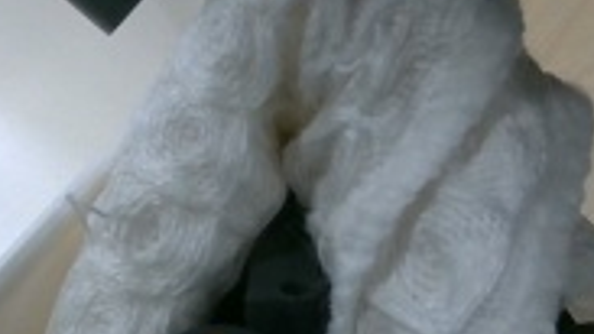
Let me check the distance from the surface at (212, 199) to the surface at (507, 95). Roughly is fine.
I get 0.04 m.

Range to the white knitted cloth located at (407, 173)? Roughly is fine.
Maybe 0.08 m.

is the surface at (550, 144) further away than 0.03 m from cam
yes

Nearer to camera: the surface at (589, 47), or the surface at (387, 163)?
The surface at (387, 163) is closer to the camera.

